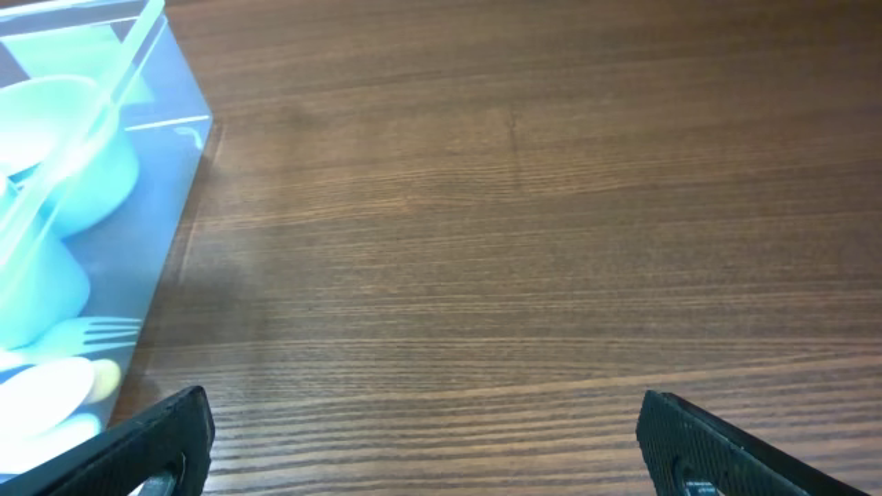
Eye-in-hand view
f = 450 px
What left-right and up-down translation of the end effector aligns it with the container seen at x=105, y=115, leaving depth alone?
(A) 175 millimeters right; 37 millimeters up
(B) 175 millimeters right; 37 millimeters down
(C) 175 millimeters left; 37 millimeters down
(D) 175 millimeters left; 37 millimeters up
(D) 175 millimeters left; 37 millimeters up
Tool tip moves 60 millimeters along its heading. Still short of the fork afterwards?
(A) Yes
(B) No
(A) Yes
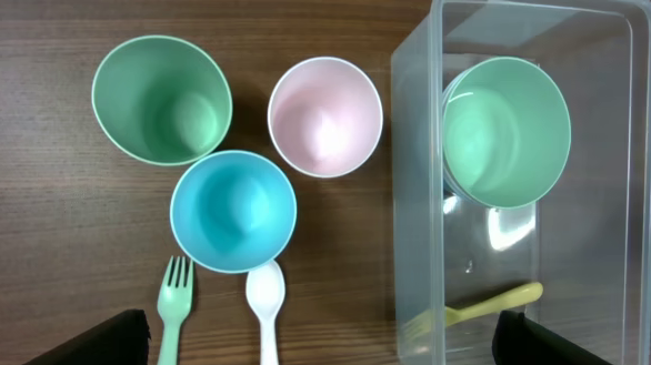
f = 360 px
What left-right and up-down translation of the end effector aligns it with the pink cup seen at x=326, y=114, leaving depth alone?
3 millimeters right; 2 millimeters up
Tool tip moves 70 millimeters along its heading. Still short of the green fork seen at x=178, y=283 afterwards?
(A) No
(B) Yes
(B) Yes
